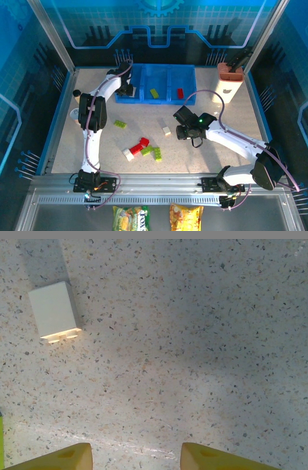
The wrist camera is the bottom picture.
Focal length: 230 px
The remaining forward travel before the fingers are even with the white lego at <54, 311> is 11.2 cm.
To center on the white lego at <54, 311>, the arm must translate left.
